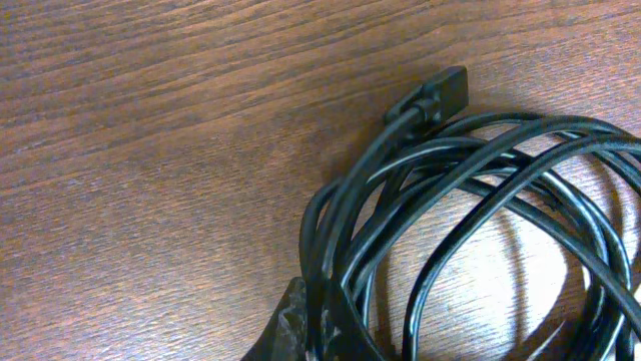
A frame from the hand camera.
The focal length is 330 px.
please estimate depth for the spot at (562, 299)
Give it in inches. Roughly 5.5 inches.
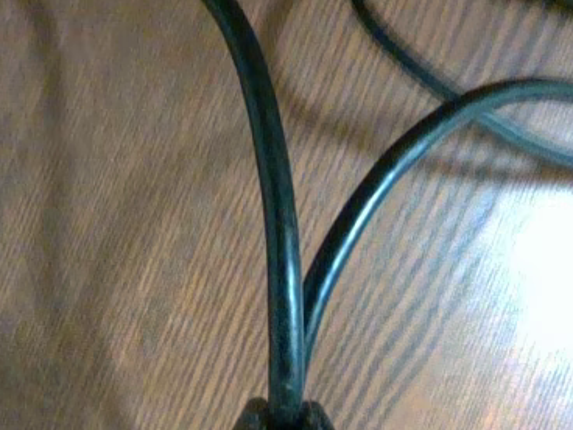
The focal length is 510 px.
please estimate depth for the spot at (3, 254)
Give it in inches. Roughly 6.2 inches.
